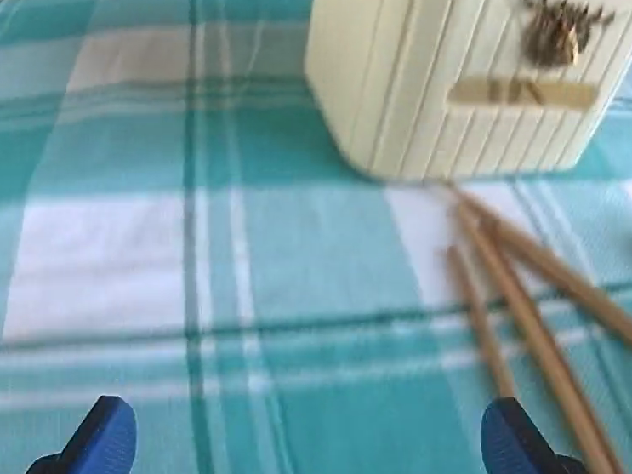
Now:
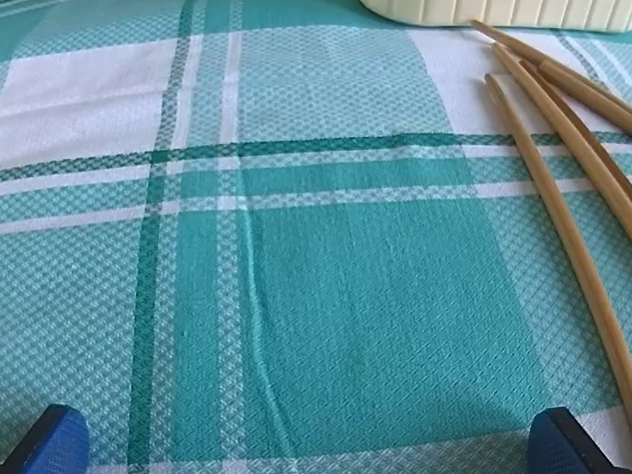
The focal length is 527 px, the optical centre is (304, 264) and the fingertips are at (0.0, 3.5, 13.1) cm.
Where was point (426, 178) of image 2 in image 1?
[404, 352]
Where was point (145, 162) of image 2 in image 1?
[180, 338]
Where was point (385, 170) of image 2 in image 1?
[374, 347]
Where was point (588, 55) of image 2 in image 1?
[535, 205]
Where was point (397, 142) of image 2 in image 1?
[382, 319]
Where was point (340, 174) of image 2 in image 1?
[340, 353]
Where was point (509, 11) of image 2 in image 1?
[472, 165]
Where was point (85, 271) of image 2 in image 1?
[148, 440]
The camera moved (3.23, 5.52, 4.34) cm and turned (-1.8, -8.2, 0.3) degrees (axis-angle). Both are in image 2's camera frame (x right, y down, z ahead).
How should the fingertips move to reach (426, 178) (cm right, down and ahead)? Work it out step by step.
Same point in image 1: (404, 352)
Lens distortion: small
With the camera's turn undone = (404, 352) rotated by (1.8, 8.2, -0.3) degrees = (485, 337)
Disparity in y = 337 - 178 = 159 px
Pixels from centre = 337 - 264 = 73 px
Depth = (focal length * move down - pixels from centre * move ahead) / disparity = (527 * 5.52 - 73 * 4.34) / 159 = (2909.04 - 316.82) / 159 = 2592.22 / 159 = 16.3 cm
Right of the camera = (x - centre x) * depth / focal length = (426 - 304) * 16.3 / 527 = 3.8 cm
Down from the camera = (y - centre y) * depth / focal length = (178 - 264) * 16.3 / 527 = -2.7 cm
Offset = (right, down, depth) - fingertips = (3.8, -2.7, 16.3) - (0.0, 3.5, 13.1) = (3.8, -6.2, 3.2) cm
Would closing now pinch that exact spot? no
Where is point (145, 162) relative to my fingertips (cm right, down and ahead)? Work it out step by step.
Same point in image 1: (180, 338)
Lens distortion: small
With the camera's turn undone = (180, 338) rotated by (1.8, 8.2, -0.3) degrees = (258, 320)
Disparity in y = 320 - 162 = 158 px
Pixels from centre = 320 - 264 = 56 px
Depth = (focal length * move down - pixels from centre * move ahead) / disparity = (527 * 5.52 - 56 * 4.34) / 158 = (2909.04 - 243.04) / 158 = 2666 / 158 = 16.9 cm
Right of the camera: about -5.4 cm
Down from the camera: about -3.5 cm
Offset = (right, down, depth) - fingertips = (-5.4, -3.5, 16.9) - (0.0, 3.5, 13.1) = (-5.4, -7.0, 3.8) cm
Would closing now pinch that exact spot? no
